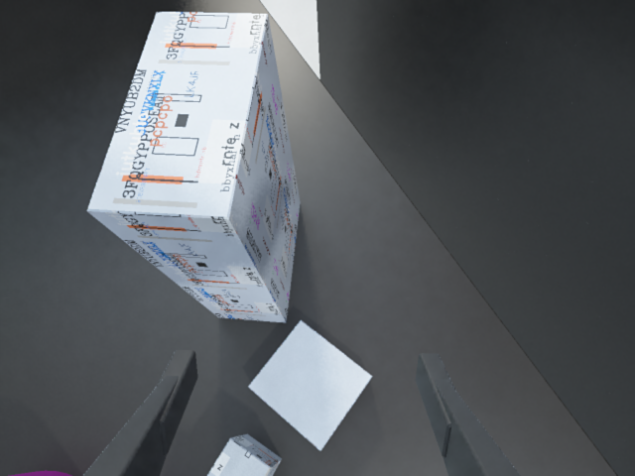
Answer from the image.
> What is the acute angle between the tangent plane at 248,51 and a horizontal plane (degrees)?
0
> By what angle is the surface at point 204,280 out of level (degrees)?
90
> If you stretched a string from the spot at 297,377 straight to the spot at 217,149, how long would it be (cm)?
21
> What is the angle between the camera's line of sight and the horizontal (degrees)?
66
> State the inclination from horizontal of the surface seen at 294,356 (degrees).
0
